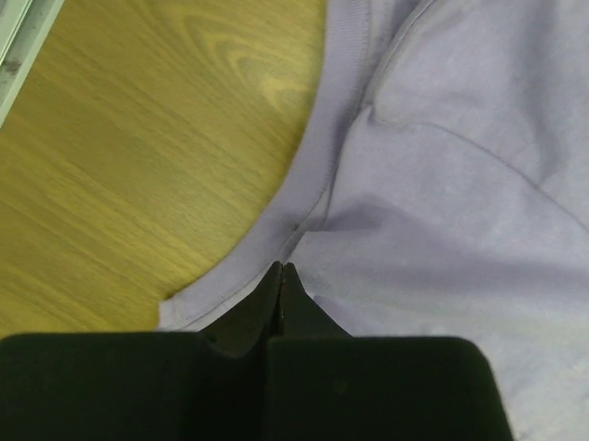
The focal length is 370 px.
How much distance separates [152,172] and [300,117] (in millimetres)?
77

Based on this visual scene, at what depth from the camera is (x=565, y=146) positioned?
0.149 m

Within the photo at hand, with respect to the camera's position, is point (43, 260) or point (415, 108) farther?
point (43, 260)

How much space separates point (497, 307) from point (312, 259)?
9.5 centimetres

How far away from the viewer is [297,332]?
0.079 meters

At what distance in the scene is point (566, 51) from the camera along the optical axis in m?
0.140

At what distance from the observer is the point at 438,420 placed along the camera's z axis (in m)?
0.028

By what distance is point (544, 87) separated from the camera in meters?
0.146

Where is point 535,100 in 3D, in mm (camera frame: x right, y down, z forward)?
(100, -50, 149)

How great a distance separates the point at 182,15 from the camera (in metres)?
0.160

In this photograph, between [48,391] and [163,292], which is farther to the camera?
[163,292]

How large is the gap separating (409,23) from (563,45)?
0.060 meters

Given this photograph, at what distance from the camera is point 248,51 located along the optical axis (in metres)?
0.162

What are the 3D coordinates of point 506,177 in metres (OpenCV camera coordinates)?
(0.095, -0.019, 0.161)

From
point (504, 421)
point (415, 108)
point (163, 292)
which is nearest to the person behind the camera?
point (504, 421)

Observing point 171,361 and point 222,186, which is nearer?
point 171,361

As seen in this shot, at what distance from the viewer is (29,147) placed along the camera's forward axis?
0.178 metres

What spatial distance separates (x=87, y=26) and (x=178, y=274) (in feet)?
0.403

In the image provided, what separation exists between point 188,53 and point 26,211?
0.382 ft

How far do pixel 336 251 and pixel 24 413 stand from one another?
0.503 feet

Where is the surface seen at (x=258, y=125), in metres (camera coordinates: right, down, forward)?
(-0.017, -0.044, 0.170)

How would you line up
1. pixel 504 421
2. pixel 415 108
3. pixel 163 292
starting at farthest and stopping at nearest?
pixel 163 292, pixel 415 108, pixel 504 421

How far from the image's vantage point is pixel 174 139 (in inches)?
6.83
